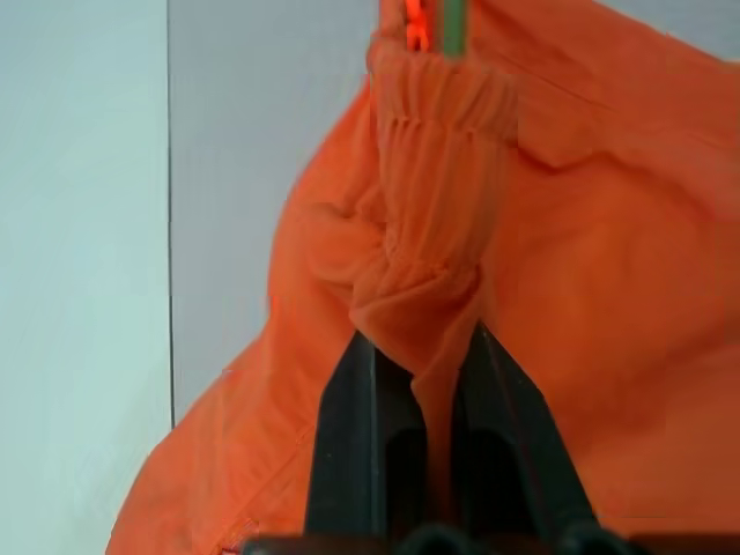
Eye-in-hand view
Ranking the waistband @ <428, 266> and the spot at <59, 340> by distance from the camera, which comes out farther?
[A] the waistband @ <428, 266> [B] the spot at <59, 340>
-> [B]
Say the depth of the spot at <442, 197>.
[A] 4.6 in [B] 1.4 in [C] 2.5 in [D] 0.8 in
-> [C]
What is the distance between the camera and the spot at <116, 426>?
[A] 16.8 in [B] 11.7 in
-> [B]
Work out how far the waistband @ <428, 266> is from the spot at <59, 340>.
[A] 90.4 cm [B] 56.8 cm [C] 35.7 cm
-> [C]
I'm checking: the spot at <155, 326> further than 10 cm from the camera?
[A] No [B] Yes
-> [B]
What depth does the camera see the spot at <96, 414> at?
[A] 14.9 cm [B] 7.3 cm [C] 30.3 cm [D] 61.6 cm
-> [C]
